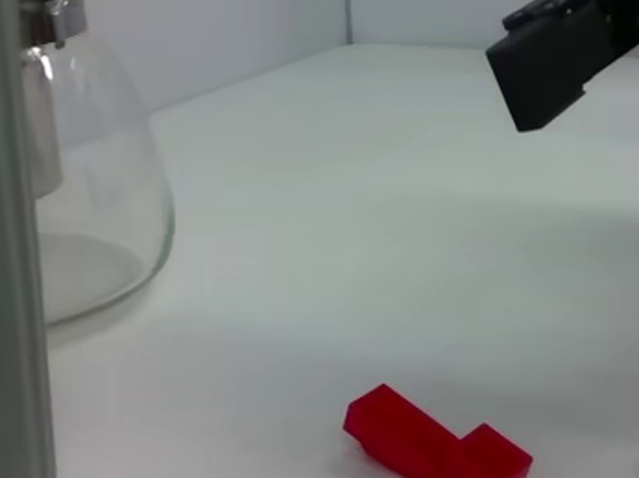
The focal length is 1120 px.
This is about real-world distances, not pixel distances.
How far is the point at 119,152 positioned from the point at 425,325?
129 mm

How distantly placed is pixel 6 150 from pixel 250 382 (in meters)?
0.143

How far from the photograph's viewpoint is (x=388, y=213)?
19.65 inches

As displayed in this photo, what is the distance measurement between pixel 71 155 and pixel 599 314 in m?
0.193

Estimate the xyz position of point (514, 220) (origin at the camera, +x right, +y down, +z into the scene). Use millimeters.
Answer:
(83, -8, 481)

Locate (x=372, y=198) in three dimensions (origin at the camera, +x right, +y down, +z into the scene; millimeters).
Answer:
(24, -19, 520)

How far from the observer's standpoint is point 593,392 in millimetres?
337

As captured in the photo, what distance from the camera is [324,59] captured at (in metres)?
0.829

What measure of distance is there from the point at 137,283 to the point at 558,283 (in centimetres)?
15.6

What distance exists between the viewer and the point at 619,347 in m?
0.364

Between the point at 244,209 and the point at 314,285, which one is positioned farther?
the point at 244,209

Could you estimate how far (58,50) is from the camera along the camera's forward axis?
1.269ft

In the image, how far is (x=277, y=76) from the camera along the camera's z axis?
2.560 ft

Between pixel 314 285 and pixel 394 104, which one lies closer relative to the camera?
pixel 314 285

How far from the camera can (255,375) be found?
1.169 ft

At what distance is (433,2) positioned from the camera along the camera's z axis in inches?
33.62

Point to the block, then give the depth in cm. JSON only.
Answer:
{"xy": [438, 445], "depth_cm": 29.1}

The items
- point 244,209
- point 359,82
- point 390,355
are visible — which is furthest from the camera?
point 359,82
